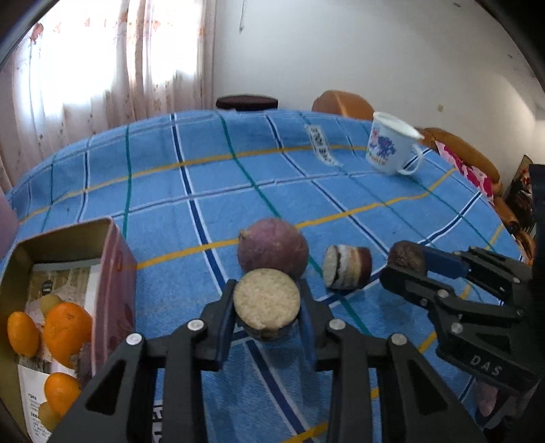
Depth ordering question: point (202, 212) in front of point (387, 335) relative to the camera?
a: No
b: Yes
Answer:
a
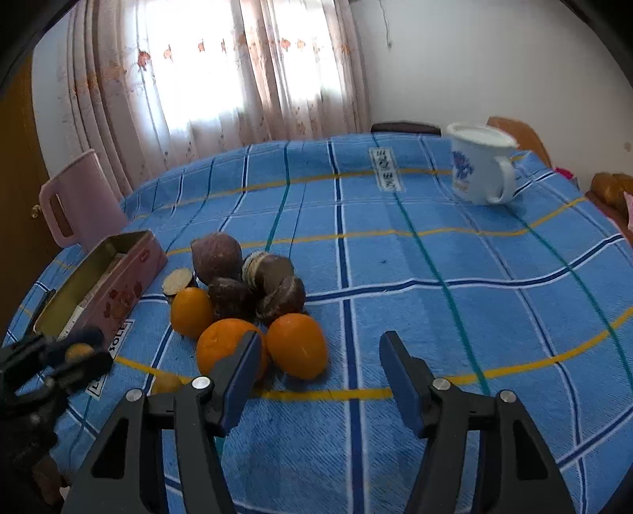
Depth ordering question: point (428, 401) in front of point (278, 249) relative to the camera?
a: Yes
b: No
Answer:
a
